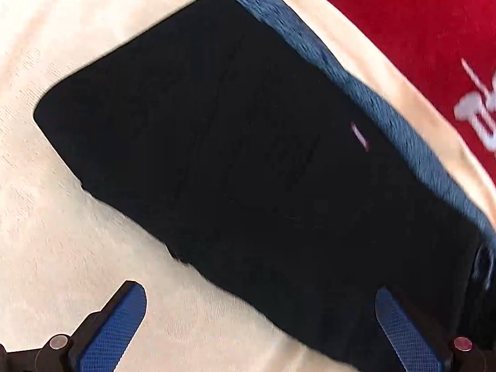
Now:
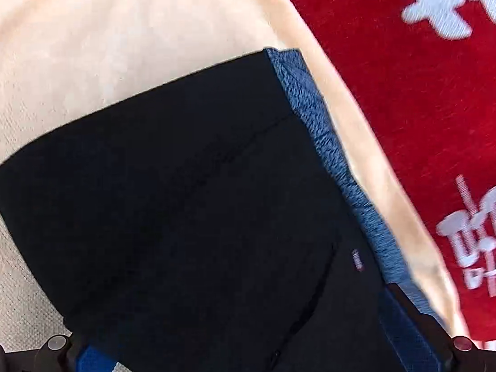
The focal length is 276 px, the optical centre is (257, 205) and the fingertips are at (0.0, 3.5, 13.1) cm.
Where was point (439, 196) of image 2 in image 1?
[448, 81]
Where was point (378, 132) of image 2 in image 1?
[368, 31]
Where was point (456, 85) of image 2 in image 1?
out of view
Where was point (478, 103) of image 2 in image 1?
out of view
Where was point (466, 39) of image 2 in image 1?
out of view
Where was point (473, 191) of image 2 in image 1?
[481, 72]
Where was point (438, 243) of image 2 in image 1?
[459, 128]
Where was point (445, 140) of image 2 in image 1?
[437, 27]
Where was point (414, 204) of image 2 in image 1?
[425, 92]
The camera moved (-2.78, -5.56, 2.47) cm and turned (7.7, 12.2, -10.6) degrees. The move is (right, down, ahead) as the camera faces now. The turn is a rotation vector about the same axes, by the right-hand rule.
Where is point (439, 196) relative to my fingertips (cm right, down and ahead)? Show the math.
Same point in image 1: (448, 81)
Lens distortion: too large to triangulate
Depth ≈ 24.7 cm
Right of the camera ≈ 19.4 cm
Down from the camera ≈ -0.9 cm
Offset = (right, down, depth) - fingertips = (19.4, -0.9, 24.7) - (0.0, 3.5, 13.1) = (19.4, -4.4, 11.6) cm
Between the fingers? no
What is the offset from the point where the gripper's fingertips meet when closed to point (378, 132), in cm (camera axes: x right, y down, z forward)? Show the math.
Same point in image 1: (368, 31)
Lens distortion: too large to triangulate
Depth ≈ 24.0 cm
Right of the camera ≈ 11.6 cm
Down from the camera ≈ -6.9 cm
Offset = (right, down, depth) - fingertips = (11.6, -6.9, 24.0) - (0.0, 3.5, 13.1) = (11.6, -10.4, 10.9) cm
Between the fingers? no
